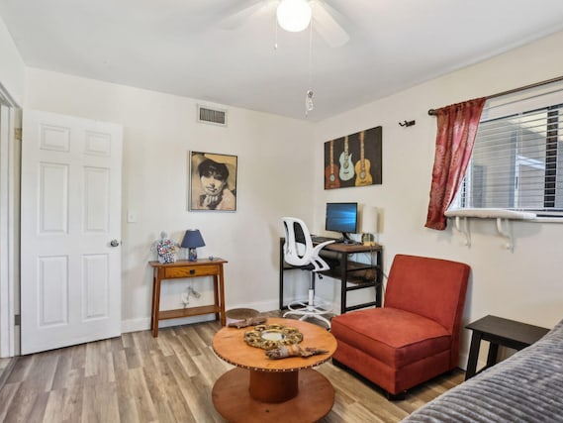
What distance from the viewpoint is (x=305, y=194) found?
13.7 feet

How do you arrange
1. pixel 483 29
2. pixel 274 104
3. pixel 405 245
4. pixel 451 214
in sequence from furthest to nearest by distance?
pixel 274 104 → pixel 405 245 → pixel 451 214 → pixel 483 29

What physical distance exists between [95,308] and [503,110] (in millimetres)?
3728

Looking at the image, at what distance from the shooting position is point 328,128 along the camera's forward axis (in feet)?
13.2

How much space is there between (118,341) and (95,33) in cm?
252

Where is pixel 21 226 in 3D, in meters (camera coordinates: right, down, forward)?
(-2.11, 0.12, 2.58)

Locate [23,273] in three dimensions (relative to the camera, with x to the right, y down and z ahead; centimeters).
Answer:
(-210, 51, 258)

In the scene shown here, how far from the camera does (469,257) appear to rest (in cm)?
245

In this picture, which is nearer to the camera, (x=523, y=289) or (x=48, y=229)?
(x=523, y=289)

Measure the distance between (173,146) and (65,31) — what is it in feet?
4.36

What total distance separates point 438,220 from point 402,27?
1478 millimetres

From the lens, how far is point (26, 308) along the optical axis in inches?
102

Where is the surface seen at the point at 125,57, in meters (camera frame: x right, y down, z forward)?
(-1.25, -1.22, 2.53)

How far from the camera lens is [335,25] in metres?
1.82

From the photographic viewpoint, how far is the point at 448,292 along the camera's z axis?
2.34 meters

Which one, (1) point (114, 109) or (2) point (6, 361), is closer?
(2) point (6, 361)

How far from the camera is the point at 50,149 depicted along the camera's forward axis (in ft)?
8.77

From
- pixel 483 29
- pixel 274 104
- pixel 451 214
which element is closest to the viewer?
pixel 483 29

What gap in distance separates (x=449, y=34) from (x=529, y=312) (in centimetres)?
193

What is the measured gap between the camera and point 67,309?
2738 millimetres

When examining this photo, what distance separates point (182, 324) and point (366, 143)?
2.77m

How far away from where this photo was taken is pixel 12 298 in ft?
8.42

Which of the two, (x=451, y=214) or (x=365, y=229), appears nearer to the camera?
(x=451, y=214)
